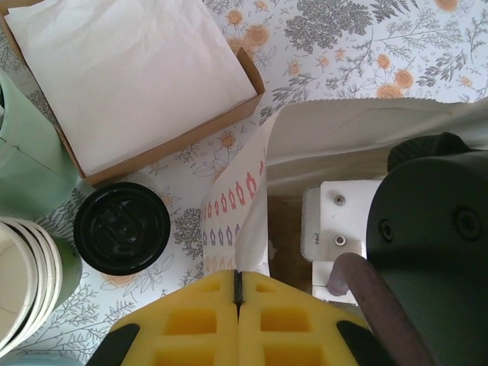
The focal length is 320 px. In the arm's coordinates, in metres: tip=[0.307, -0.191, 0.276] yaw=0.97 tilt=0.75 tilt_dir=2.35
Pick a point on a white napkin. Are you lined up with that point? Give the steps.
White napkin: at (133, 62)
Going straight down, the gripper lands at: (195, 269)
Offset right in the picture ≈ -0.074 m
Offset up in the picture ≈ 0.215 m
Picture right, in the arm's axes = (cos(yaw), sin(yaw)) = (cos(0.97), sin(0.97)) = (0.565, 0.825)
Picture up, in the arm's axes = (-sin(yaw), cos(yaw)) = (-0.825, 0.565)
Move = offset right · picture right + offset up · picture up = -0.074 · (0.565, 0.825) + 0.215 · (-0.825, 0.565) = (-0.219, 0.060) m
New position = tip + move = (0.307, -0.191) + (-0.219, 0.060) = (0.088, -0.131) m
Length of the move = √((-0.219)² + 0.060²) = 0.227 m
Lined up (within 0.02 m)? 0.227 ≥ 0.02, so no
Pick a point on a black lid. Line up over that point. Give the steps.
Black lid: at (121, 222)
Going straight down, the gripper lands at: (195, 269)
Offset right in the picture ≈ -0.077 m
Offset up in the picture ≈ 0.048 m
Picture right, in the arm's axes = (cos(yaw), sin(yaw)) = (cos(0.97), sin(0.97)) = (0.565, 0.825)
Picture up, in the arm's axes = (-sin(yaw), cos(yaw)) = (-0.825, 0.565)
Move = offset right · picture right + offset up · picture up = -0.077 · (0.565, 0.825) + 0.048 · (-0.825, 0.565) = (-0.083, -0.036) m
New position = tip + move = (0.307, -0.191) + (-0.083, -0.036) = (0.224, -0.227) m
Length of the move = √((-0.083)² + (-0.036)²) = 0.090 m
Already lined up (within 0.02 m)? 0.090 ≥ 0.02, so no
